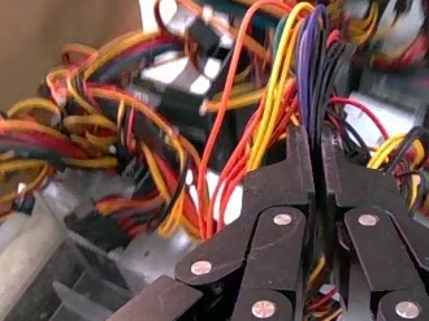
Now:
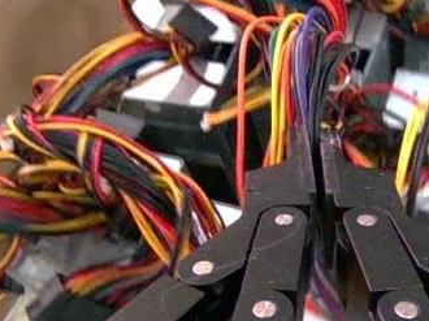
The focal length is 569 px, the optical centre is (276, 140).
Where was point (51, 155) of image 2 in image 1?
[93, 112]
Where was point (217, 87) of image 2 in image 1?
[212, 81]
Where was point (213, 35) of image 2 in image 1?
[217, 40]
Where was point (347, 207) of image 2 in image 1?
on the gripper
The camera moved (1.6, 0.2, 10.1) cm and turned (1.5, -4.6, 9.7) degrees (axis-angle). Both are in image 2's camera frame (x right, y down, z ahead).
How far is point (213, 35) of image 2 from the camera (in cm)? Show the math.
Same point in image 1: (217, 40)
Lens distortion: small
With the camera's turn undone = (217, 40) rotated by (-1.5, 4.6, -9.7) degrees = (248, 63)
Disparity in x = 248 − 213 = 35 px
Pixels from centre = 248 − 276 = -28 px
Depth = (focal length × move right − pixels from centre × move ahead) / disparity = (569 × 1.6 − (-28) × 10.1) / 35 = (910.4 − (-282.8)) / 35 = 1193.2 / 35 = 34.1 cm
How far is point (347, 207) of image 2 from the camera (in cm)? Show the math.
Same point in image 1: it moves with the camera, so can't triangulate
Depth ≈ 12.3 cm
